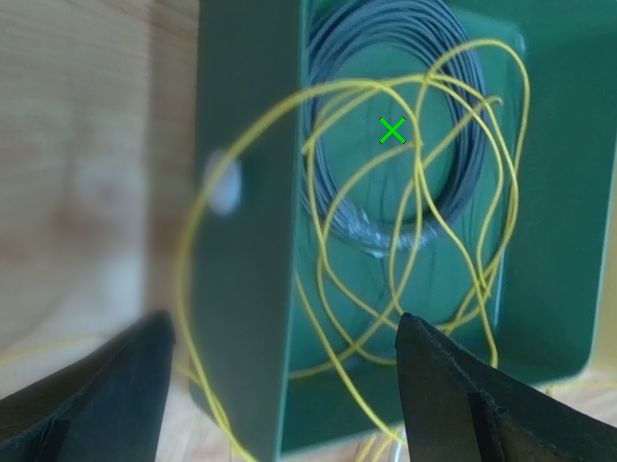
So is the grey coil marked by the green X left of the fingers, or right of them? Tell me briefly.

Right, judging by the image.

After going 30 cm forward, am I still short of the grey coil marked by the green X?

no

